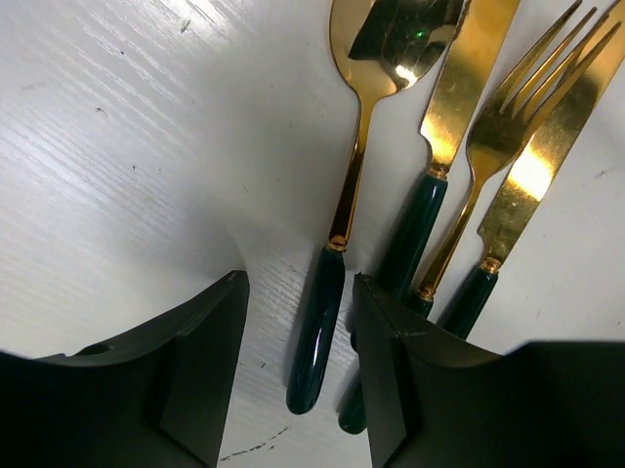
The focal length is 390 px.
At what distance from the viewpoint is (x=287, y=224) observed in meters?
0.14

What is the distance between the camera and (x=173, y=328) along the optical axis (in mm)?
88

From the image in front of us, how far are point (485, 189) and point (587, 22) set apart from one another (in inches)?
2.48

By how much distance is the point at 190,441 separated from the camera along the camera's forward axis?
0.09 m

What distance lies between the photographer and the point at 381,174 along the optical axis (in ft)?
0.46

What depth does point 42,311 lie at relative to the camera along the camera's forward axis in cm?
14.5

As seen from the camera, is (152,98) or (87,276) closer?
(152,98)

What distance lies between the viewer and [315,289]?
0.500 feet

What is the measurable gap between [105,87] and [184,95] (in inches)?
0.91

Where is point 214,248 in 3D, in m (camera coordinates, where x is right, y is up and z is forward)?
(-0.037, -0.004, 0.144)

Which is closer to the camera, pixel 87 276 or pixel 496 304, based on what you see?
pixel 87 276

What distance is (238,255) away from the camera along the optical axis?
146mm

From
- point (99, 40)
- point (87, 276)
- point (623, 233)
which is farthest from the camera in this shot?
point (623, 233)

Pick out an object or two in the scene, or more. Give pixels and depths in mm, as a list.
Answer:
- knife (460, 88): 130 mm
- fork (509, 146): 142 mm
- spoon (316, 332): 157 mm

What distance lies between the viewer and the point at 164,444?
2.86 inches

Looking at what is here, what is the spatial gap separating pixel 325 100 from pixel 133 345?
0.307 ft

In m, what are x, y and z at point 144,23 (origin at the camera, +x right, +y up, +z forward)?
(-0.049, 0.063, 0.111)
